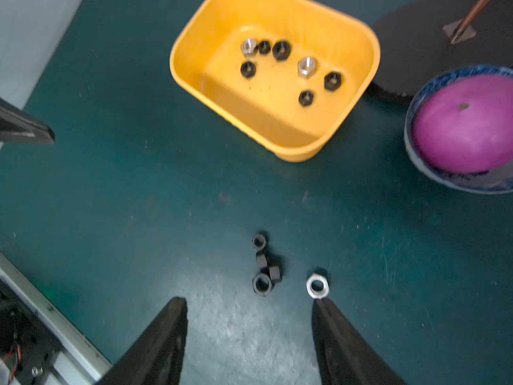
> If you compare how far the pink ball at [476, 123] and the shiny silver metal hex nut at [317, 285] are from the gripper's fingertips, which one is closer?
the shiny silver metal hex nut
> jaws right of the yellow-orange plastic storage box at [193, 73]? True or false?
true
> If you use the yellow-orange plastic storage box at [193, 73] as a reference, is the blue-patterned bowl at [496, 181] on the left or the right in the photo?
right
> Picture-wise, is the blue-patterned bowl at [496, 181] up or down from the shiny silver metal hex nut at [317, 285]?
up
